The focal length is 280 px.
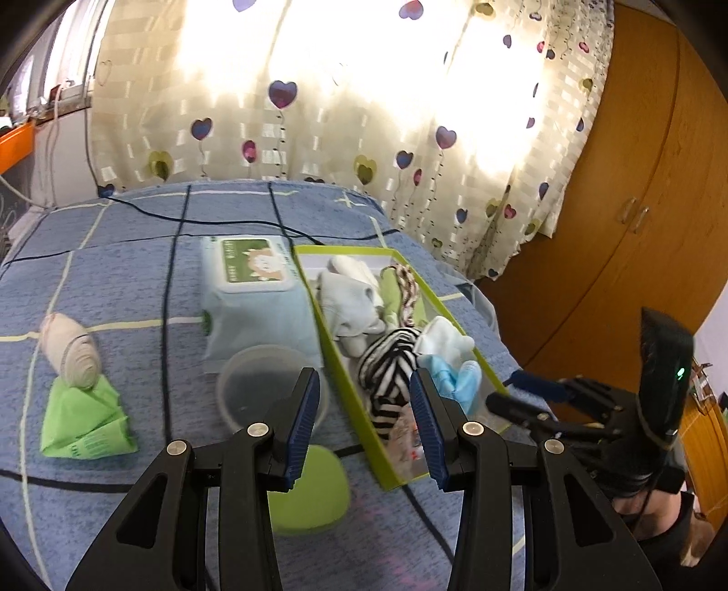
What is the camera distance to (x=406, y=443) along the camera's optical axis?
176mm

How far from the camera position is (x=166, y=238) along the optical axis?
1.031ft

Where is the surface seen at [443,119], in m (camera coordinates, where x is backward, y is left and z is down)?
(-0.599, -0.216, -0.490)

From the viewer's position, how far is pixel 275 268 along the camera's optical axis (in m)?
0.233

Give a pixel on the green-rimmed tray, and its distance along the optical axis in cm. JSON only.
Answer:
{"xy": [339, 358], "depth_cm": 22.4}

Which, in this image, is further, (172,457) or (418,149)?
(418,149)

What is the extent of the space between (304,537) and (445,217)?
0.836 m

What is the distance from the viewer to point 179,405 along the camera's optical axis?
6.99 inches

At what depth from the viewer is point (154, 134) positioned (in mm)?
340

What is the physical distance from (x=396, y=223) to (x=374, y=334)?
1.887 ft

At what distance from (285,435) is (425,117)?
0.687m

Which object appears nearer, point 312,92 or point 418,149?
point 312,92

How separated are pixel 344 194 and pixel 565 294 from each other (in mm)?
807

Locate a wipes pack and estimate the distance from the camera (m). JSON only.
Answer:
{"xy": [253, 291], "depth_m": 0.203}

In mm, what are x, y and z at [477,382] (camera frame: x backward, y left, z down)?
(-197, -89, 59)

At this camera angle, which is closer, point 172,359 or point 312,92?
point 172,359

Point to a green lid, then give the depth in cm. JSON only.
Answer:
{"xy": [314, 490], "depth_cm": 12.1}

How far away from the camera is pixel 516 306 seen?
0.966 meters

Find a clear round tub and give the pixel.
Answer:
[269,390]

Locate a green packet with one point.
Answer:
(84, 425)

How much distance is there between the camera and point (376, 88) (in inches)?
18.76

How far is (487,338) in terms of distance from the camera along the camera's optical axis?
36.3 cm

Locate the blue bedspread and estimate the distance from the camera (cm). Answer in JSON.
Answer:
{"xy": [136, 272], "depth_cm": 25.4}
